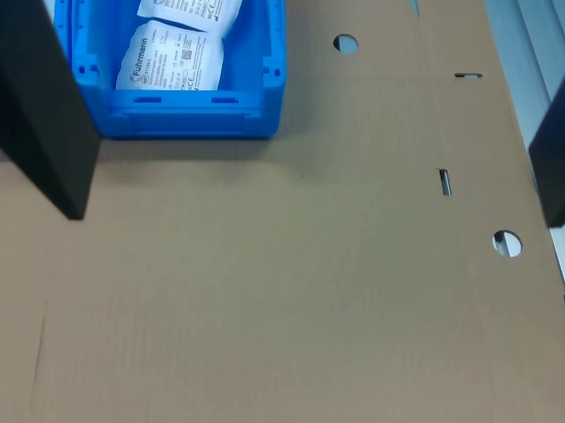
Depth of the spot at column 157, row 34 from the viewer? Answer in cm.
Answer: ~54.5 centimeters
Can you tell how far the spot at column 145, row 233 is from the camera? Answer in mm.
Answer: ~504 millimeters
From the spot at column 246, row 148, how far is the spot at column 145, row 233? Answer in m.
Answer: ~0.116 meters
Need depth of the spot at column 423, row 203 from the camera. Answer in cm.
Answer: ~53.8 centimeters
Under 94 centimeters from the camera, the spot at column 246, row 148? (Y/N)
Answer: Y
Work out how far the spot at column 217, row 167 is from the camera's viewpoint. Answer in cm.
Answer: ~54.0 centimeters
